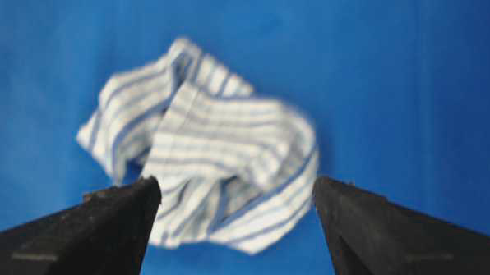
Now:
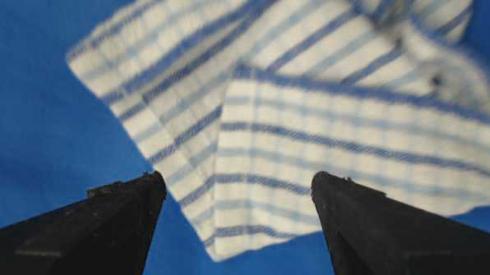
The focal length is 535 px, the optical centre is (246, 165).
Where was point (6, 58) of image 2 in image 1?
out of view
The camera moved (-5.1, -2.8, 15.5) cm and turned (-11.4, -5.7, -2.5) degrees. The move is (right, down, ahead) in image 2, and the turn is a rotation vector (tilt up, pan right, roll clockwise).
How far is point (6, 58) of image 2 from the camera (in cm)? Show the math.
Same point in image 1: out of view, so can't triangulate
Depth by eye ≈ 28.3 cm
